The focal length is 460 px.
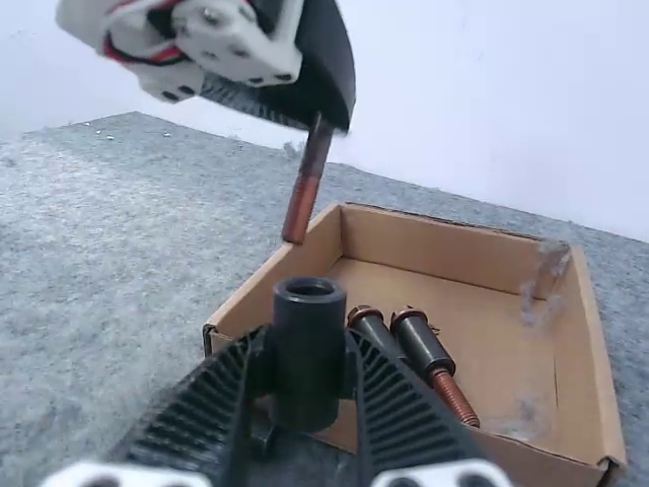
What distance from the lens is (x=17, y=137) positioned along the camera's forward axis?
574mm

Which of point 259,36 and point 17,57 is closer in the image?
point 259,36

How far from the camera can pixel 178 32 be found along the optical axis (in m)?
0.110

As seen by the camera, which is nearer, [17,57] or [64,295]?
[64,295]

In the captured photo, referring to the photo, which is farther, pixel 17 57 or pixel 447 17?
pixel 17 57

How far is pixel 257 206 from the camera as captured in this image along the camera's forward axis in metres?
0.427

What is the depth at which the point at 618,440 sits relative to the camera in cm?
16.1

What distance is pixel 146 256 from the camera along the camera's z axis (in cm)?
33.7

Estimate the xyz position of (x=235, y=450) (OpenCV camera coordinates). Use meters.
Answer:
(-0.018, 0.038, 0.085)

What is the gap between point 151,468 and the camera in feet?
0.248

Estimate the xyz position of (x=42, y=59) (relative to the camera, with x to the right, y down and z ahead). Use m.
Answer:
(-0.491, -0.311, 0.768)

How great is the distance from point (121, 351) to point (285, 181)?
0.282 metres

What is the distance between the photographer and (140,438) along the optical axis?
0.269ft

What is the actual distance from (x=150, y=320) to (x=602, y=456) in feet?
0.767

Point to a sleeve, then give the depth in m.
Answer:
(306, 346), 0.114 m

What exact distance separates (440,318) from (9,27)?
89.6 centimetres

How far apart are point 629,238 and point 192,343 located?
391mm

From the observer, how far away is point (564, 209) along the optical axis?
0.445m
